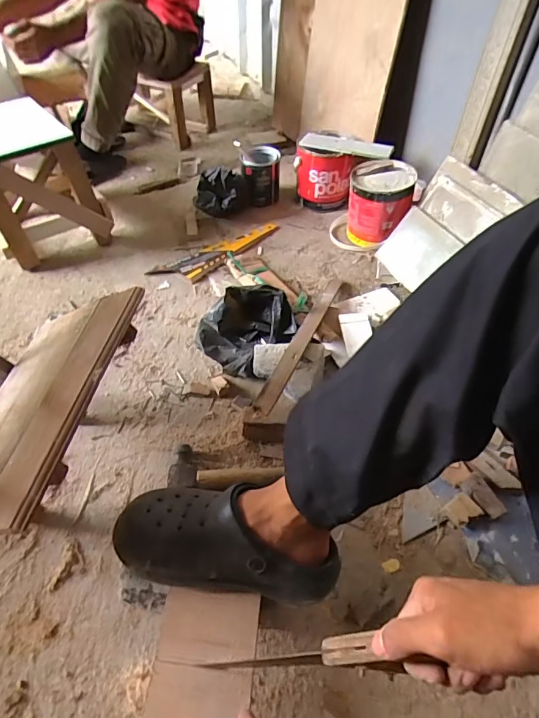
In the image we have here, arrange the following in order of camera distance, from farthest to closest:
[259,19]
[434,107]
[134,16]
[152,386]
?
[259,19], [434,107], [134,16], [152,386]

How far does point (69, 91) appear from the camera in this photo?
132.3 cm

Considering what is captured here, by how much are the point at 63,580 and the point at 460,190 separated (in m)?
1.009

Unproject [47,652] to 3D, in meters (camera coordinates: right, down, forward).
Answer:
(-0.287, 0.380, 0.572)

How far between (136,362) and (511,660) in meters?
0.754

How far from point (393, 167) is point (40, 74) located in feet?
3.585

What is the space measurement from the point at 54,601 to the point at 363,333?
67.2 centimetres

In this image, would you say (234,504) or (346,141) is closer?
(234,504)

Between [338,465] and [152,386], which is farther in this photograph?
[152,386]

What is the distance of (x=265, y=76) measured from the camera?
66.23 inches

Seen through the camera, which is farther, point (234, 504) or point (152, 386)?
point (152, 386)

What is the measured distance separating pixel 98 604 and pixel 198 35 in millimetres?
1450

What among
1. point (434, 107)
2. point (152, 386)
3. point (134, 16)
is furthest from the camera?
point (434, 107)

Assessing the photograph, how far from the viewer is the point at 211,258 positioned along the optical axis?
3.456 feet

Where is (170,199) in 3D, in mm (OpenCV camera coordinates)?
(-286, -459, 1273)

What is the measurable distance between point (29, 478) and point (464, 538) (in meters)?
0.592

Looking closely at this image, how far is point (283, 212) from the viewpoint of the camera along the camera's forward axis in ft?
3.987

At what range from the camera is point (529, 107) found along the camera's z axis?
813 mm

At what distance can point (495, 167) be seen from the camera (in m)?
0.892

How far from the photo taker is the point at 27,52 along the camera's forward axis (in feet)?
3.500

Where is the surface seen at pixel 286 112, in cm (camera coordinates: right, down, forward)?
(5.7, -81.2, 145.0)

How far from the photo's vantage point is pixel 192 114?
1.600m

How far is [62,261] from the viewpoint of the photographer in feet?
3.521
